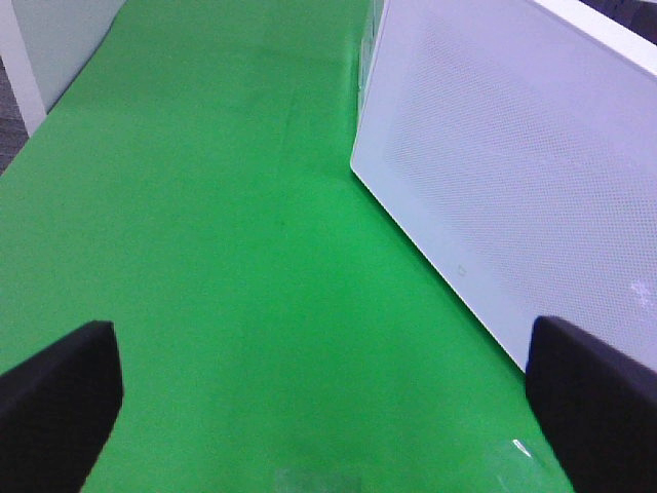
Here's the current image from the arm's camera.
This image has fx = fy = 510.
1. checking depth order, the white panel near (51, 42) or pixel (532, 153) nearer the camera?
pixel (532, 153)
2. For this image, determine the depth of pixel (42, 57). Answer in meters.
roughly 0.546 m
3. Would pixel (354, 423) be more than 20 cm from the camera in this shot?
yep
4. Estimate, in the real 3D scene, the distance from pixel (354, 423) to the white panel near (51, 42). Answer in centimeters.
roughly 50.7 cm
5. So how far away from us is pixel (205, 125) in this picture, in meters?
roughly 0.576 m
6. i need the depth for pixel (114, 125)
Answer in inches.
roughly 21.9 in
